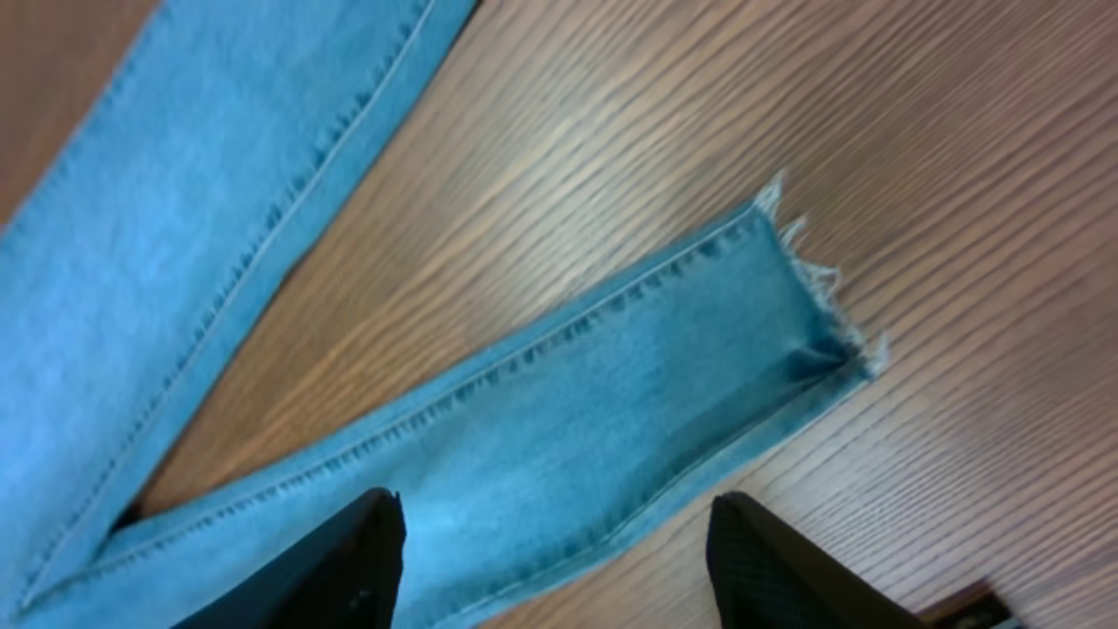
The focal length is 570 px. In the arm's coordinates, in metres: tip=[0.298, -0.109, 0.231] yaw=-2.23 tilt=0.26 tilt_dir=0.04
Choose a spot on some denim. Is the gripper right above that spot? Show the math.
Denim: at (556, 444)
Going straight down, the gripper lands at: (625, 277)
Error right in the picture ≈ -0.040 m
Error up in the picture ≈ -0.108 m
Picture right, in the arm's axes = (cos(yaw), sin(yaw)) = (cos(-2.23), sin(-2.23)) = (-0.612, -0.790)
Picture up, in the arm's axes = (-sin(yaw), cos(yaw)) = (0.790, -0.612)
Move = error right * picture right + error up * picture up = -0.040 * (-0.612, -0.790) + (-0.108) * (0.790, -0.612) = (-0.061, 0.098) m
Target = tip + move = (0.298, -0.109) + (-0.061, 0.098) = (0.237, -0.011) m
Distance to move = sqrt((-0.061)^2 + 0.098^2) = 0.115 m
Lined up (within 0.02 m)? 0.115 >= 0.02, so no
